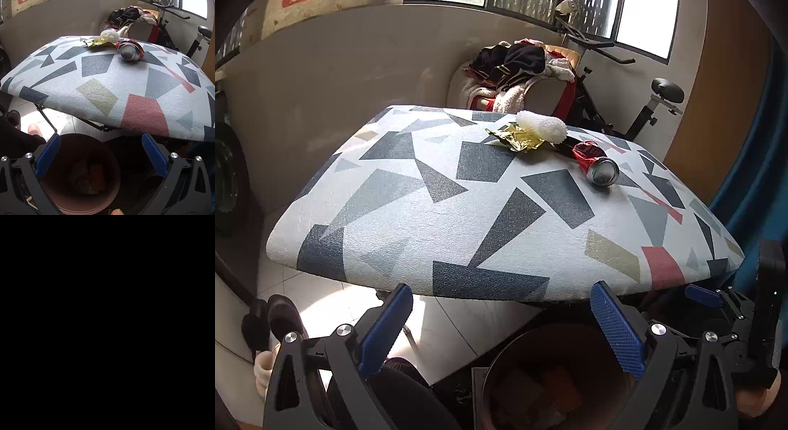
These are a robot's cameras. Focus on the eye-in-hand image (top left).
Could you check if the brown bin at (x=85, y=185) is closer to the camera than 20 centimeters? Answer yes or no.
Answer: No.
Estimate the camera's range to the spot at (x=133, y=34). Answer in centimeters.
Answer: 73.8 centimeters.
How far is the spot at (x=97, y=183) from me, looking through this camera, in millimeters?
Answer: 322 millimeters.
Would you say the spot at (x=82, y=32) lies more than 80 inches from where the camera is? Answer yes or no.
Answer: No.
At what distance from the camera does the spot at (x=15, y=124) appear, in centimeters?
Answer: 60.0 centimeters.
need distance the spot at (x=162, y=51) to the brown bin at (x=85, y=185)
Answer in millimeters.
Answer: 718 millimeters.
